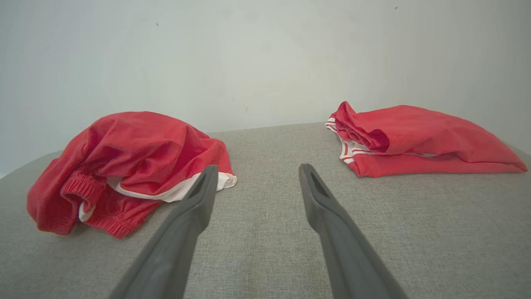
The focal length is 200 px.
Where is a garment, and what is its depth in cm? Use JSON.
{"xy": [130, 165], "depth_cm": 20.7}
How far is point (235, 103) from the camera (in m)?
0.587
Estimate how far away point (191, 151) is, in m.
0.258
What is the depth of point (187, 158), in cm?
25.3
